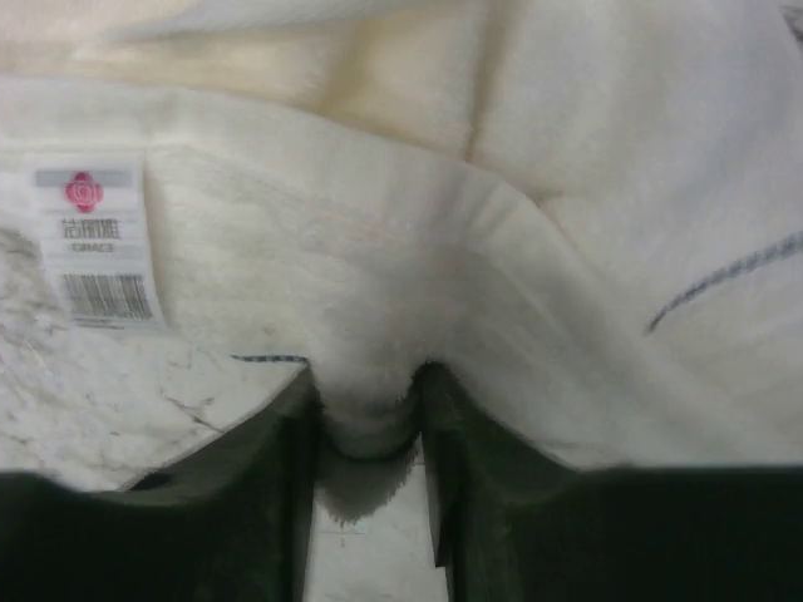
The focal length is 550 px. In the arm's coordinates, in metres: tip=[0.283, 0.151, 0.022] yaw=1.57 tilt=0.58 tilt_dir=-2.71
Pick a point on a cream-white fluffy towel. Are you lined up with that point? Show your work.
Cream-white fluffy towel: pixel (503, 187)
Where the gripper would land: (374, 371)
Offset right in the image ≈ 0.032 m
Offset up in the image ≈ 0.051 m
Image right, in the arm's axes = (cos(yaw), sin(yaw)) = (cos(1.57), sin(1.57)) = (0.001, 1.000)
Image up, in the arm's axes = (-sin(yaw), cos(yaw)) = (-1.000, 0.001)
Move = offset right × image right + offset up × image up = 0.032 × (0.001, 1.000) + 0.051 × (-1.000, 0.001) = (-0.051, 0.032) m
New position = tip + move = (0.283, 0.151) + (-0.051, 0.032) = (0.232, 0.183) m
Distance to move = √((-0.051)² + 0.032²) = 0.060 m
Lined up (within 0.02 m)? 0.060 ≥ 0.02, so no
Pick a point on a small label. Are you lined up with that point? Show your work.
Small label: pixel (87, 187)
Where the gripper would land: (374, 371)
Offset right in the image ≈ -0.067 m
Offset up in the image ≈ 0.050 m
Image right, in the arm's axes = (cos(yaw), sin(yaw)) = (cos(1.57), sin(1.57)) = (0.001, 1.000)
Image up, in the arm's axes = (-sin(yaw), cos(yaw)) = (-1.000, 0.001)
Move = offset right × image right + offset up × image up = -0.067 × (0.001, 1.000) + 0.050 × (-1.000, 0.001) = (-0.050, -0.067) m
New position = tip + move = (0.283, 0.151) + (-0.050, -0.067) = (0.233, 0.084) m
Distance to move = √((-0.050)² + (-0.067)²) = 0.084 m
Lined up (within 0.02 m)? 0.084 ≥ 0.02, so no
